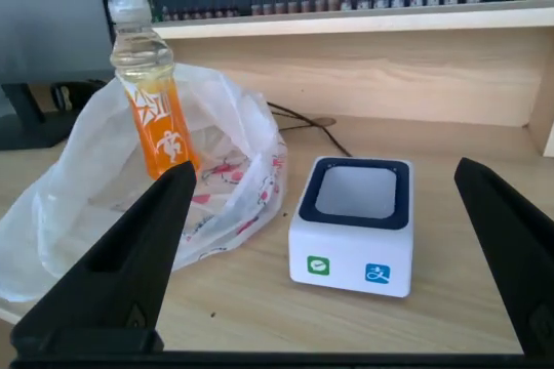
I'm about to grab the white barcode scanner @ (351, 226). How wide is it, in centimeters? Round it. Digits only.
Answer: 10
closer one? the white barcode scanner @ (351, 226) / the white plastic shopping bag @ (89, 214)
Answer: white barcode scanner
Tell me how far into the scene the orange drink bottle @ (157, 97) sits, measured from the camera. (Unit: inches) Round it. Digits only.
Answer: 15
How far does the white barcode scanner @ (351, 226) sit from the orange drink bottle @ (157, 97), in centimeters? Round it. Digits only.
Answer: 28
